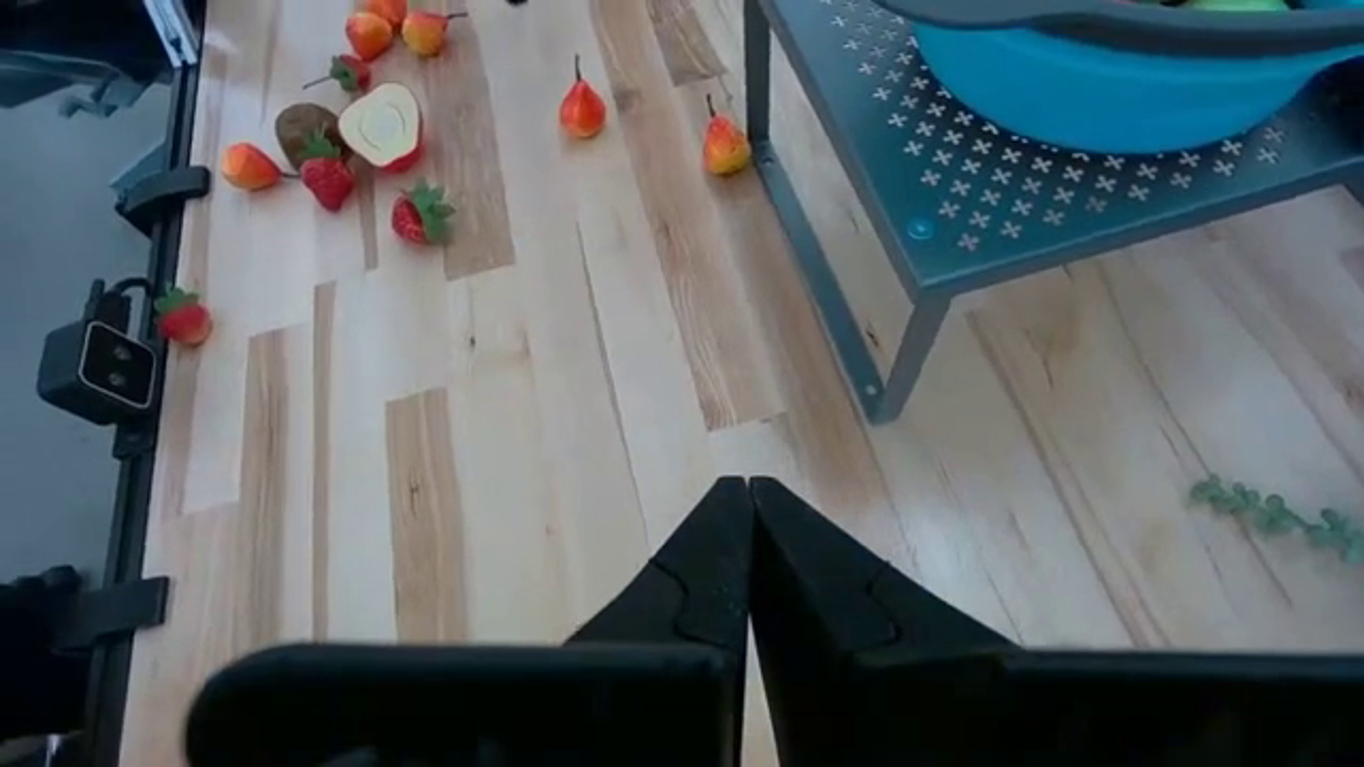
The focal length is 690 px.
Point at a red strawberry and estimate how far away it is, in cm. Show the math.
Position in the image: (423, 209)
Endpoints: (416, 241), (427, 187)
Apparent span = sqrt((427 - 416)**2 + (241 - 187)**2) = 55 px
Real span ~ 3.5 cm
Depth = focal length * real span / apparent span = 690 * 3.5 / 55 = 43.9 cm
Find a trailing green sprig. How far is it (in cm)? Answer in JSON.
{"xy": [1333, 533], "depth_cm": 30.7}
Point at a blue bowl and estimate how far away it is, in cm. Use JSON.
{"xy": [1081, 96], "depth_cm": 21.6}
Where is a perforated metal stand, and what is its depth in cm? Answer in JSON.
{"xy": [996, 205], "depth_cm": 25.0}
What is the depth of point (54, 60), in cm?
59.2
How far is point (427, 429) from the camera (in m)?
0.392
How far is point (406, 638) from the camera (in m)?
0.341
